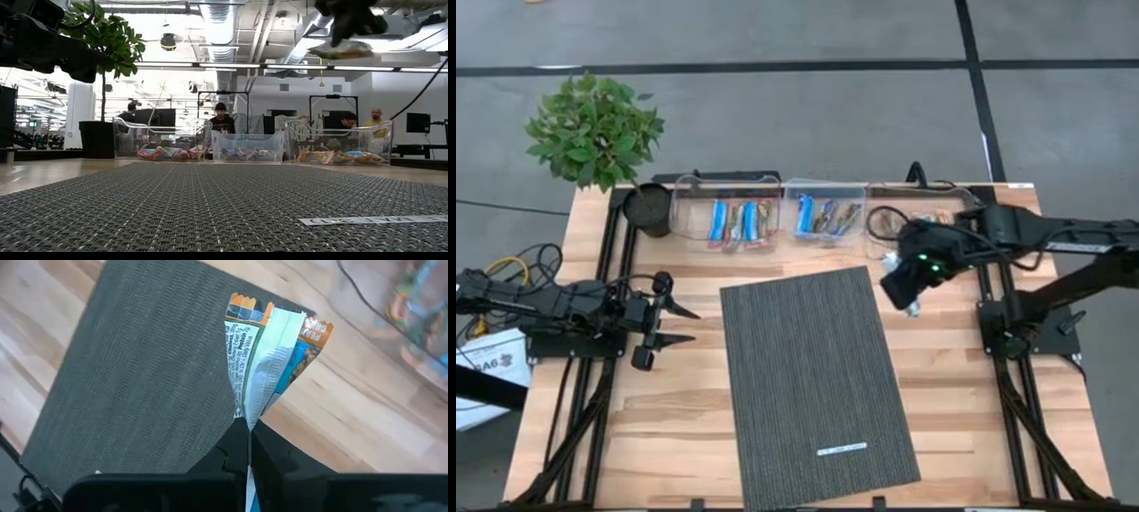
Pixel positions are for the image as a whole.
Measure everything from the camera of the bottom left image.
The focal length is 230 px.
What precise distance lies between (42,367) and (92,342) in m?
0.12

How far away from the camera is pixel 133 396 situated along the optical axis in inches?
15.07

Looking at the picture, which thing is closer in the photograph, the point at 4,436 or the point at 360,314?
the point at 360,314

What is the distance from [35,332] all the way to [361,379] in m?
0.57

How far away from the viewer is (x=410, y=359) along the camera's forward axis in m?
0.28

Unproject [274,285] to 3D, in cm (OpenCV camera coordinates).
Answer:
(7.3, -14.7, 32.7)

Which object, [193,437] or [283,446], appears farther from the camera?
[193,437]

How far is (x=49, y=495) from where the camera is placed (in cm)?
41.8

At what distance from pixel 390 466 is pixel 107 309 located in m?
0.49

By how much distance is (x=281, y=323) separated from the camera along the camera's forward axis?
99 millimetres

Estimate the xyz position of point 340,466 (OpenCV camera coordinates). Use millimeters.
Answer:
(158, 108, 306)

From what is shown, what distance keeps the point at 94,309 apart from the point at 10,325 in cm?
20.4

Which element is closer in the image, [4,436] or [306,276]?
[306,276]

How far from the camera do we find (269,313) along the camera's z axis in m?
0.10

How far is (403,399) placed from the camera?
288 millimetres

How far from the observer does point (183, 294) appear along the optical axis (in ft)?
1.18

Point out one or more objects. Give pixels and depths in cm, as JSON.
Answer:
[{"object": "granola bar", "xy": [269, 358], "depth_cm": 10.0}]

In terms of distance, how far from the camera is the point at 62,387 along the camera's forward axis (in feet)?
1.37
